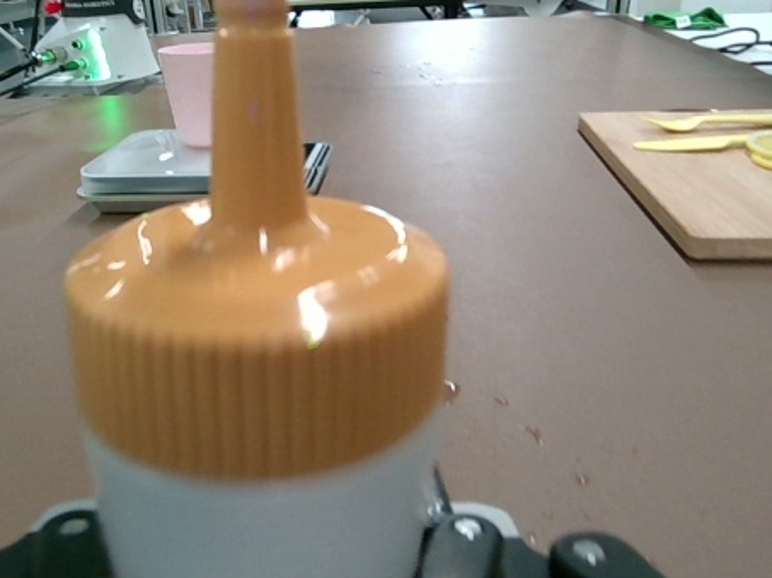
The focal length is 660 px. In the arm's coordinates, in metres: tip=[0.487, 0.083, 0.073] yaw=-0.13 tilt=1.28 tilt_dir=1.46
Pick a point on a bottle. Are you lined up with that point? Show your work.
Bottle: at (256, 326)
Where the gripper would land if lowered vertically: below the image
Error right in the image ≈ 0.006 m
Error up in the image ≈ -0.058 m, ignoring height (the point only appears above the landing spot because of the viewpoint)
Image right, in the arm's axes = (cos(yaw), sin(yaw)) = (cos(-0.13), sin(-0.13)) = (0.992, -0.130)
Image up, in the arm's axes = (-sin(yaw), cos(yaw)) = (0.130, 0.992)
Move = error right · image right + error up · image up = 0.006 · (0.992, -0.130) + (-0.058) · (0.130, 0.992) = (-0.002, -0.058) m
New position = tip + move = (0.487, 0.083) + (-0.002, -0.058) = (0.485, 0.025) m
Distance to move = √((-0.002)² + (-0.058)²) = 0.058 m
Lined up (within 0.02 m)? 0.058 ≥ 0.02, so no
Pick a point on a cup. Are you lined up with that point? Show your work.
Cup: at (184, 62)
Where the gripper would land if lowered vertically: below the image
Error right in the image ≈ -0.106 m
Error up in the image ≈ 0.429 m
Image right, in the arm's axes = (cos(yaw), sin(yaw)) = (cos(-0.13), sin(-0.13)) = (0.992, -0.130)
Image up, in the arm's axes = (-sin(yaw), cos(yaw)) = (0.130, 0.992)
Move = error right · image right + error up · image up = -0.106 · (0.992, -0.130) + 0.429 · (0.130, 0.992) = (-0.049, 0.439) m
New position = tip + move = (0.487, 0.083) + (-0.049, 0.439) = (0.438, 0.522) m
Distance to move = √((-0.049)² + 0.439²) = 0.442 m
Lined up (within 0.02 m)? 0.442 ≥ 0.02, so no
